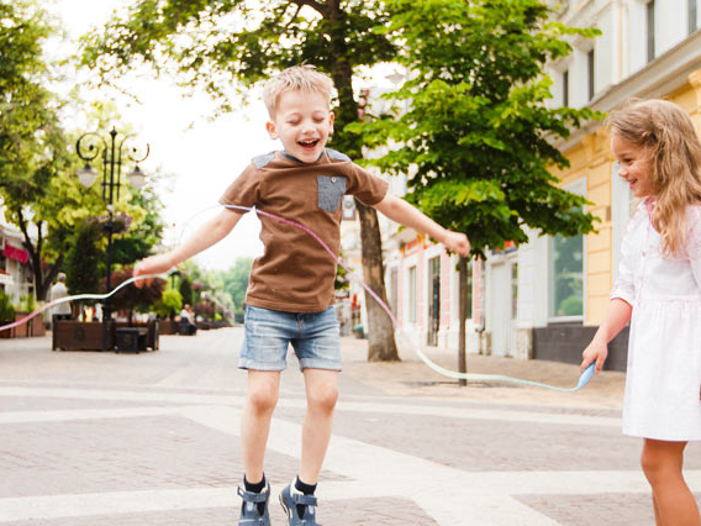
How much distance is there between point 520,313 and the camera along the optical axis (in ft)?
75.3

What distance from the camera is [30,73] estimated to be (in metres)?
19.3

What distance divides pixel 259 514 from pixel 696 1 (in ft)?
46.4

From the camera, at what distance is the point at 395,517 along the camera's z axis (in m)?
4.10

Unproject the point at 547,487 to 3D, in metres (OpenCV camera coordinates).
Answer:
(1.06, 1.22, 5.02)

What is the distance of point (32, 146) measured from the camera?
35.1m

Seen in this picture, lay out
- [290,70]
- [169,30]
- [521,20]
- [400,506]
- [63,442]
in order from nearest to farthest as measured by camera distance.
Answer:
[290,70] < [400,506] < [63,442] < [521,20] < [169,30]

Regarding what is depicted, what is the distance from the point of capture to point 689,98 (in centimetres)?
1518

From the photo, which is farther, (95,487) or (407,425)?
(407,425)

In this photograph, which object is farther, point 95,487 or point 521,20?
point 521,20

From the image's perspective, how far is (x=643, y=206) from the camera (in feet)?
10.2

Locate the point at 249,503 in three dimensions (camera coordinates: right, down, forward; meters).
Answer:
(-0.38, 0.92, 3.44)

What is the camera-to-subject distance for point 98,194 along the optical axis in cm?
3849

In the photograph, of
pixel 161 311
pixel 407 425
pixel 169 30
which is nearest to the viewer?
pixel 407 425

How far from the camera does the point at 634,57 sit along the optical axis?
17336mm

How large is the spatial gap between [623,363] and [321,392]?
557 inches

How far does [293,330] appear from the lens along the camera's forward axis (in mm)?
3445

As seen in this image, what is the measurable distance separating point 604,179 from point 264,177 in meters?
15.9

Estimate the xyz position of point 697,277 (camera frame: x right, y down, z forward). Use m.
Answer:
(1.04, 0.05, 2.87)

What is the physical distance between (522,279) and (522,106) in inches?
434

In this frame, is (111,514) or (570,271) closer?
(111,514)

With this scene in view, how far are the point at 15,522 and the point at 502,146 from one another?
30.6 feet

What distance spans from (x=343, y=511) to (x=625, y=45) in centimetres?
1527
